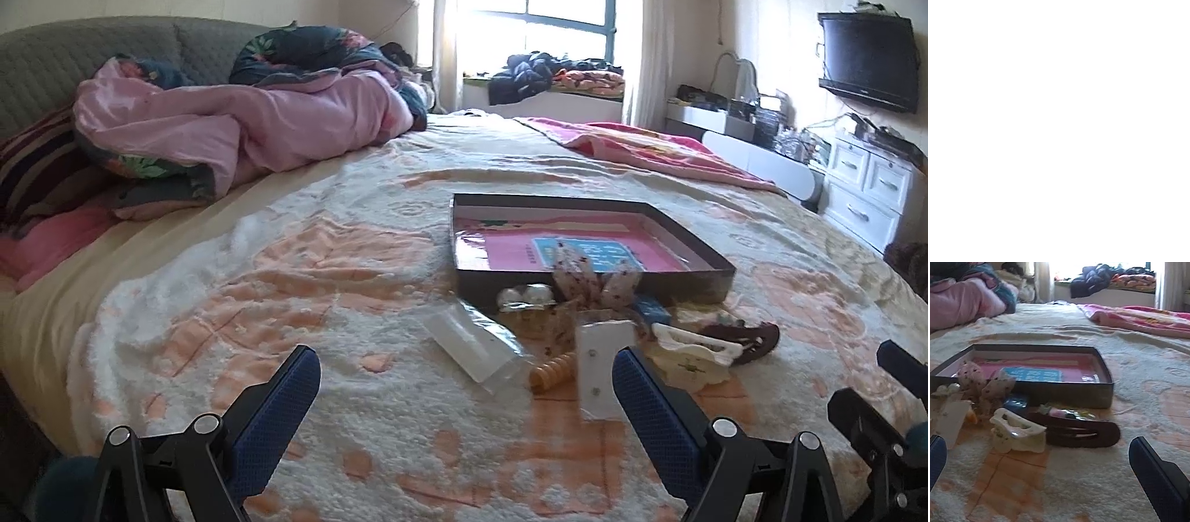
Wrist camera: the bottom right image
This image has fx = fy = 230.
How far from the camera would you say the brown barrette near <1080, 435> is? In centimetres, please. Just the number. 23.9
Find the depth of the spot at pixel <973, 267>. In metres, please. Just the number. 1.296
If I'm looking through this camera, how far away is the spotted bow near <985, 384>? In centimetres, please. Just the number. 30.3
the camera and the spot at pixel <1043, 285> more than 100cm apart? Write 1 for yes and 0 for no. 1
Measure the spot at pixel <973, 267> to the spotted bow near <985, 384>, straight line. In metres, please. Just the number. 1.392
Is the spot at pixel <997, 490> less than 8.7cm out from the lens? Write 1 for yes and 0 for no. 0
